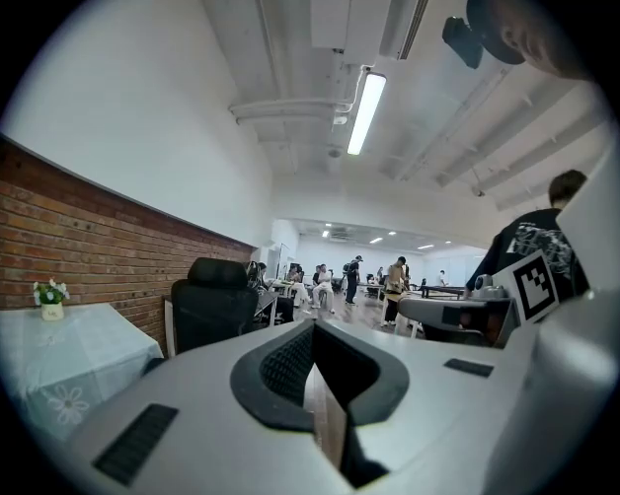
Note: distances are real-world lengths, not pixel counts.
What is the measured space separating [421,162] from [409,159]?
0.261 m

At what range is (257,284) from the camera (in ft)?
4.841

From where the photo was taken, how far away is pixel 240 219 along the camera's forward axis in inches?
76.30

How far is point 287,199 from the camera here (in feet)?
9.636

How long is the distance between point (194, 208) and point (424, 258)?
21.861 ft

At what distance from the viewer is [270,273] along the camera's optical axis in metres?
3.585

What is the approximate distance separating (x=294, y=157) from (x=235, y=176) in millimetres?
1393

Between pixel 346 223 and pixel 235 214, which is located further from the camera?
pixel 346 223

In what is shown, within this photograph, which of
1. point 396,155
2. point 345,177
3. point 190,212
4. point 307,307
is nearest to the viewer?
point 190,212

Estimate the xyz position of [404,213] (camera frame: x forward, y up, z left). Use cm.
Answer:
(288.8, 74.4, -204.6)

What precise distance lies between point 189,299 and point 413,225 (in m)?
3.729

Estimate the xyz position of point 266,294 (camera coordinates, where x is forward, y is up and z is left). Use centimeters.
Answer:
(183.5, -60.7, 56.7)

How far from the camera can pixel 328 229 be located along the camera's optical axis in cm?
488.7

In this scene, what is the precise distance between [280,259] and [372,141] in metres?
3.354

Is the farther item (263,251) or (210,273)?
(263,251)

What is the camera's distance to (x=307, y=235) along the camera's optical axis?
5.249 metres

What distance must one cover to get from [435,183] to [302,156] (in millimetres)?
3356

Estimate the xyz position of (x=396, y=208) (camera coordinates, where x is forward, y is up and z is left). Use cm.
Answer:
(290.1, 84.4, -185.9)

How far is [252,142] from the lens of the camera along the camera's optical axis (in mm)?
1830

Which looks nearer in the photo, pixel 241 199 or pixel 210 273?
pixel 210 273

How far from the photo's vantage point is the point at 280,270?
13.122 feet

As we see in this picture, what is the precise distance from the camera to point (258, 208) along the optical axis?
8.138 ft

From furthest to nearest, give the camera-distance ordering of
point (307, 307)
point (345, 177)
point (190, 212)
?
1. point (307, 307)
2. point (345, 177)
3. point (190, 212)
